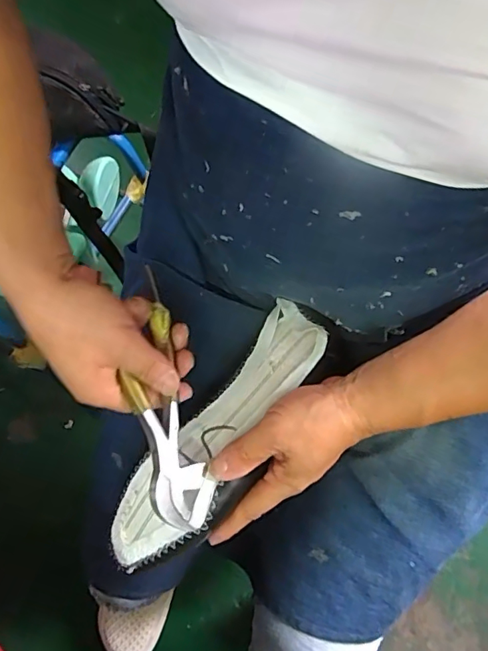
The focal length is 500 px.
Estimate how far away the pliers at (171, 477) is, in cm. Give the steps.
Edge pixels: (146, 267), (208, 510)
Real size across the view ≈ 18.3 cm
Apparent size = sqrt((208 - 146)^2 + (510 - 267)^2) = 251 px
Depth = focal length * real size / apparent size = 500 * 18.3 / 251 = 36.5 cm
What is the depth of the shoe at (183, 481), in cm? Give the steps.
Edge pixels: (293, 304), (125, 569)
Real size across the view ≈ 24.9 cm
Apparent size = sqrt((293 - 125)^2 + (569 - 304)^2) = 314 px
Depth = focal length * real size / apparent size = 500 * 24.9 / 314 = 39.6 cm
